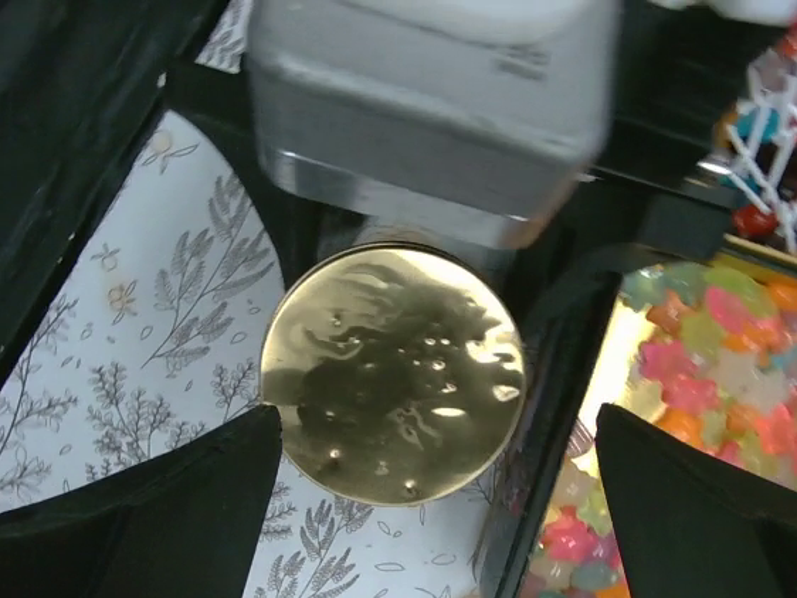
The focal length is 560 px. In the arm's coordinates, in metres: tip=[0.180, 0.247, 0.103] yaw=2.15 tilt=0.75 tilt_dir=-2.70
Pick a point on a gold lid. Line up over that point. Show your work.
Gold lid: pixel (393, 379)
Spot straight below the gripper: (429, 397)
Error right in the picture ≈ -0.011 m
Error up in the picture ≈ 0.006 m
Picture right, in the arm's axes = (cos(yaw), sin(yaw)) = (cos(2.15), sin(2.15)) = (-0.547, 0.837)
Picture up, in the arm's axes = (-sin(yaw), cos(yaw)) = (-0.837, -0.547)
Move = error right × picture right + error up × picture up = -0.011 × (-0.547, 0.837) + 0.006 × (-0.837, -0.547) = (0.001, -0.012) m
Target = tip + move = (0.180, 0.247) + (0.001, -0.012) = (0.181, 0.235) m
Distance to move = √(0.001² + (-0.012)²) = 0.012 m
Lined up before moving (within 0.02 m)? 0.012 < 0.02, so yes
